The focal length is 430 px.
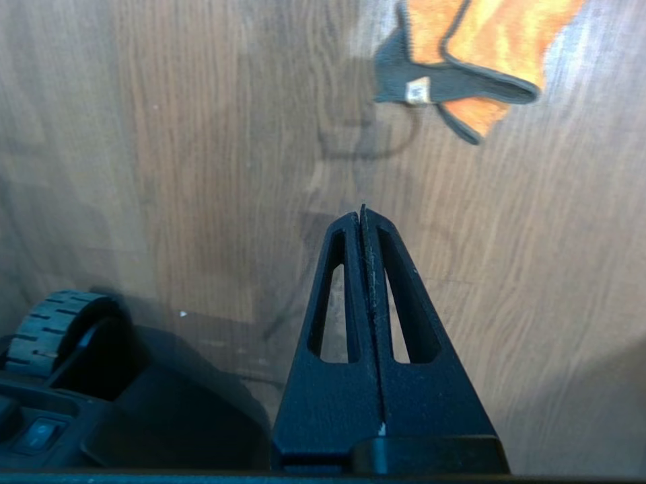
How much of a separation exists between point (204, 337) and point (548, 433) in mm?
457

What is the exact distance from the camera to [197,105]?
0.417m

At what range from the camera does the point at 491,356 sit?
501 mm

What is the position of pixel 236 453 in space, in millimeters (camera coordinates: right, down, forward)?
(-105, 255, 519)

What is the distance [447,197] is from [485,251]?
7.2 cm

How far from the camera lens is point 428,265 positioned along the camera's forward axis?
0.458 metres

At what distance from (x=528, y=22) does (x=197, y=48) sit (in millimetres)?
276

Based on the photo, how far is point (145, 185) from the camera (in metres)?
0.465

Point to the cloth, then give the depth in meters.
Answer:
(472, 60), 0.319 meters

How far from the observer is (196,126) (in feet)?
1.400

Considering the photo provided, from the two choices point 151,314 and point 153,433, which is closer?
point 153,433

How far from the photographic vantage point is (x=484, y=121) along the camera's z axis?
348 millimetres

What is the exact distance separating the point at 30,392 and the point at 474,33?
476 millimetres

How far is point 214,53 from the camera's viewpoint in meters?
0.393

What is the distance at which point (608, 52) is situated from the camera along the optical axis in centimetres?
34.9

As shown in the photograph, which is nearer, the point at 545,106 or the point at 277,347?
the point at 545,106

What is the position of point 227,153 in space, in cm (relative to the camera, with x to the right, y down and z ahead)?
(-9.7, -8.9, 43.5)

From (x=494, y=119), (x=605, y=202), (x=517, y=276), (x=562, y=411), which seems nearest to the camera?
(x=494, y=119)
